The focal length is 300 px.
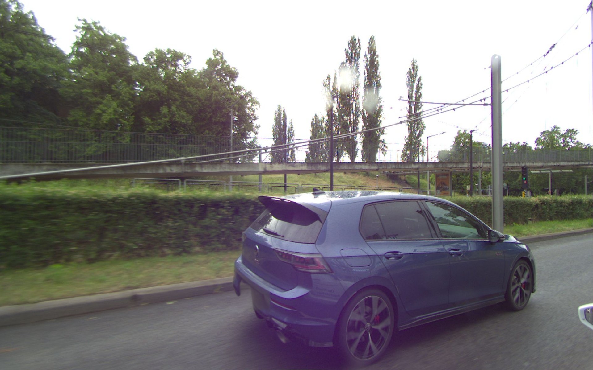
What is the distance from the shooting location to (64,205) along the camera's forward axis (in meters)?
5.16

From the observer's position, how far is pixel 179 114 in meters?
32.9

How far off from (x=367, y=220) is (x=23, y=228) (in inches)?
213

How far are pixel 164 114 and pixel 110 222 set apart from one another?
29.3 meters

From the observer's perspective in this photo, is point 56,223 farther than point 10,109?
No

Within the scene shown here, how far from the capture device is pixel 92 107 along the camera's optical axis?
100 ft

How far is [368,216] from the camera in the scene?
2.78m

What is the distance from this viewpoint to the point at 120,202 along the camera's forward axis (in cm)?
555

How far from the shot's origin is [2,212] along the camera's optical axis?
474 centimetres

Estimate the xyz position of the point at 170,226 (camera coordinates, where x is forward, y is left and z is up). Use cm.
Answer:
(603, 254, -76)

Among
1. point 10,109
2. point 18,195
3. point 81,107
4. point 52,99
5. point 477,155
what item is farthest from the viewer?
point 52,99

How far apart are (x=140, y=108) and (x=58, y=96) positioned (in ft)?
37.1

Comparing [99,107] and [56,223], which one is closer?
[56,223]

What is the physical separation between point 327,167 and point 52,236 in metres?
13.9

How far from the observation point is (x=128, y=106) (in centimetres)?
3094

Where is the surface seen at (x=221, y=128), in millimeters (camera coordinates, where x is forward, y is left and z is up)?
(35964, 9120, 6648)

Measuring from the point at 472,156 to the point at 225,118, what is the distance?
26.3m

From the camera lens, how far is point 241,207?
2.33m

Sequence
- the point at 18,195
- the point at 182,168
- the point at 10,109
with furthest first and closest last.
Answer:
the point at 10,109 > the point at 182,168 > the point at 18,195

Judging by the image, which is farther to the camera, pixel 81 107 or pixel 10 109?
pixel 81 107

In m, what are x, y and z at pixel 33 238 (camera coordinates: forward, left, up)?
(4.88, 4.26, -0.80)

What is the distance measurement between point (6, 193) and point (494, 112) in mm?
12182

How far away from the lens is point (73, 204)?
522cm
